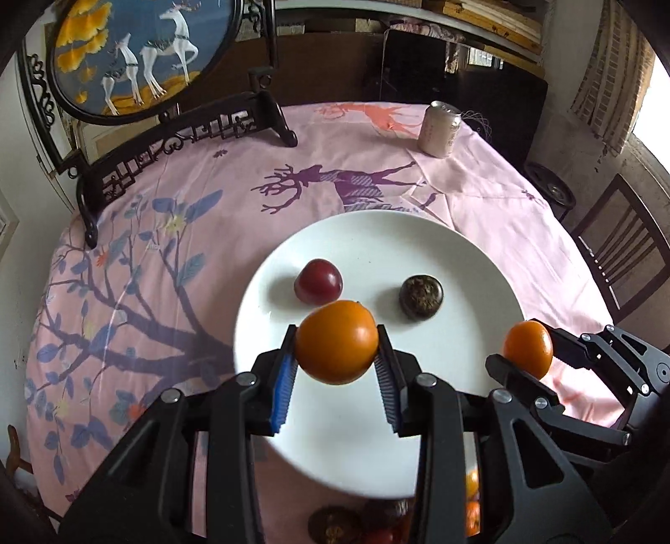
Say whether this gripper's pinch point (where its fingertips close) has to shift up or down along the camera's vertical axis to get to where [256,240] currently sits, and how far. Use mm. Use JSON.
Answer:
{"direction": "up", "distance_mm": 61}

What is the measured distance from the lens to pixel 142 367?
18.4 cm

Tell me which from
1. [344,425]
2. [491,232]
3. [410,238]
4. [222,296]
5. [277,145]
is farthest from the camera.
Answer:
[277,145]

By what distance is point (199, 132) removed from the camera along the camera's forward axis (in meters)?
0.35

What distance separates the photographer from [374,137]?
16.43 inches

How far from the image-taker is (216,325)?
8.47 inches

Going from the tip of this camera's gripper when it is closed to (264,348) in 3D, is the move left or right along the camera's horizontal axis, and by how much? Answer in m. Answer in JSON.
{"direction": "left", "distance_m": 0.056}

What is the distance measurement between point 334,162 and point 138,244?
302 millimetres

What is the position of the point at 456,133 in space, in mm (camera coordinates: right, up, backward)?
(203, 221, -357)

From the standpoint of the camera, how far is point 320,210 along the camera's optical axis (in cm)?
29.5

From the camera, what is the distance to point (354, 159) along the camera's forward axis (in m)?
0.37

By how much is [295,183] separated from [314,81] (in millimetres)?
823

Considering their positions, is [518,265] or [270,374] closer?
[270,374]

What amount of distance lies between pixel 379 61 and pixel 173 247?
1.03 metres

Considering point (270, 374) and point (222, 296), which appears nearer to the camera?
point (270, 374)

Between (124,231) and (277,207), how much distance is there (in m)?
0.24

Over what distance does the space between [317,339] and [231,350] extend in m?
0.14

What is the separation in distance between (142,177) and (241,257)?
0.975 ft

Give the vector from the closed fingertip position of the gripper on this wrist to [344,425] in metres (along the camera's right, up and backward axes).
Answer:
(0.007, -0.087, -0.039)

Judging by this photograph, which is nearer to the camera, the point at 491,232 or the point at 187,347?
the point at 187,347

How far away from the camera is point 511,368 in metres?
0.11

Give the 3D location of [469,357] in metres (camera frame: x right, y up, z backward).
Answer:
(0.123, -0.085, -0.201)

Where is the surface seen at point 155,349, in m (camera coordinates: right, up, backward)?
(-0.174, -0.082, -0.196)

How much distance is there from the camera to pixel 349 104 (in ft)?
1.69

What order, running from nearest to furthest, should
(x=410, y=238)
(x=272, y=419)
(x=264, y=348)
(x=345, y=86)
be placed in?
1. (x=272, y=419)
2. (x=264, y=348)
3. (x=410, y=238)
4. (x=345, y=86)

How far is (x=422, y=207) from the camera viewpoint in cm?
30.4

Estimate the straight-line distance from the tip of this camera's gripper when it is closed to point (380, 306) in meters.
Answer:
0.11
